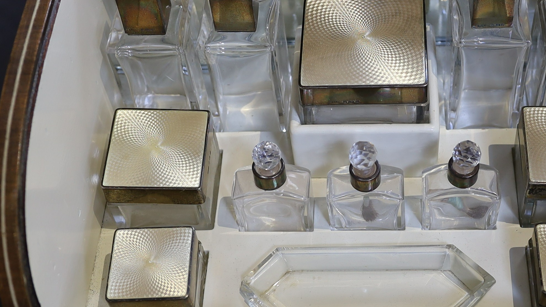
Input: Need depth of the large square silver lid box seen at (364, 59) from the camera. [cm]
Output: 87.2 cm
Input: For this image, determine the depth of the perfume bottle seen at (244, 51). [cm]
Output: 89.0 cm
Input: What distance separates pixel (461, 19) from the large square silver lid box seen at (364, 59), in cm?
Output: 8.3 cm
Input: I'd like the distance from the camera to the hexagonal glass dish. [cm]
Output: 86.8 cm
